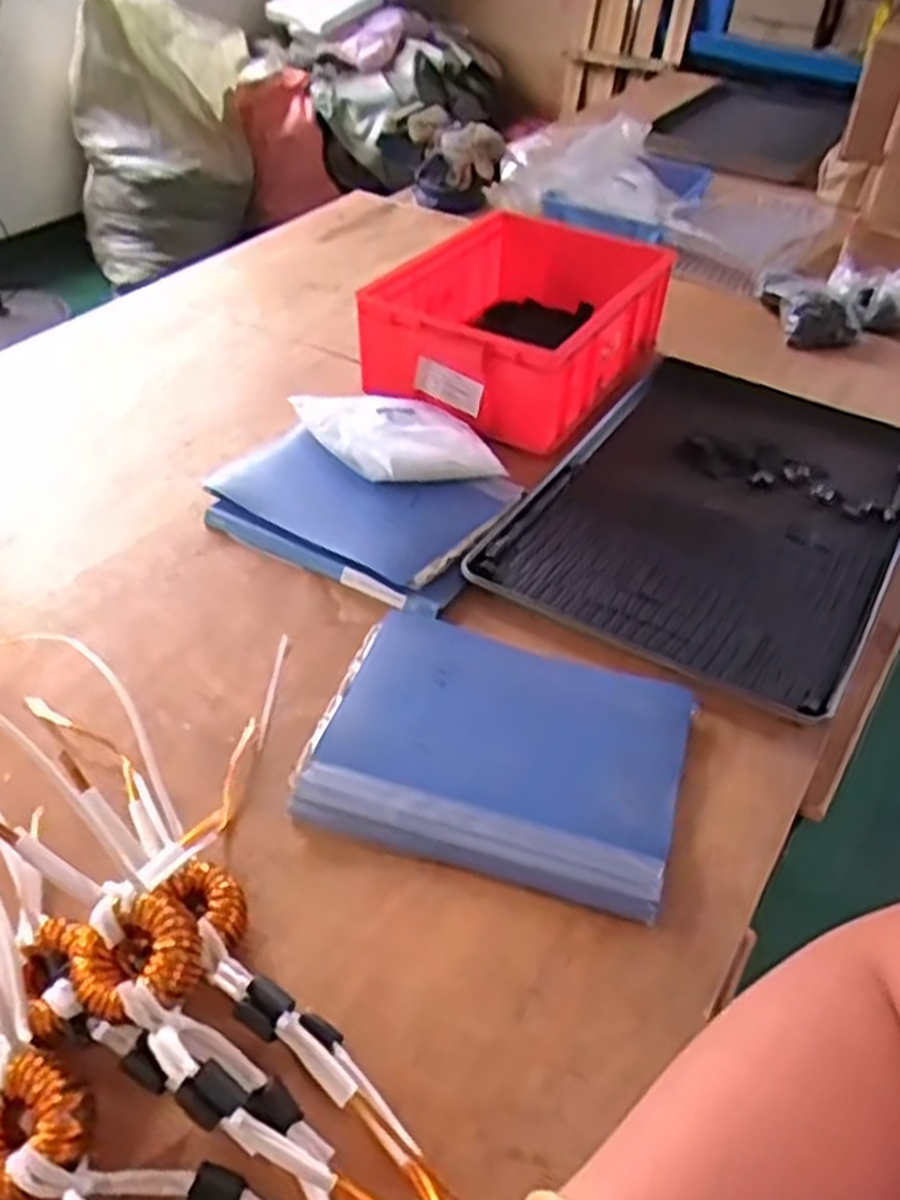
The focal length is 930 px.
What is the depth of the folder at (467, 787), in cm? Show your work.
Edges: (317, 722), (674, 828)
Physical span: about 33.5 cm
Apparent span = sqrt((674 - 317)^2 + (828 - 722)^2) = 372 px
Distance = focal length * physical span / apparent span = 930 * 33.5 / 372 = 83.8 cm
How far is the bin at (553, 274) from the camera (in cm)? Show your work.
Edges: (358, 290), (643, 358)
Physical span: about 41.3 cm
Apparent span = sqrt((643 - 358)^2 + (358 - 290)^2) = 293 px
Distance = focal length * physical span / apparent span = 930 * 41.3 / 293 = 131.1 cm
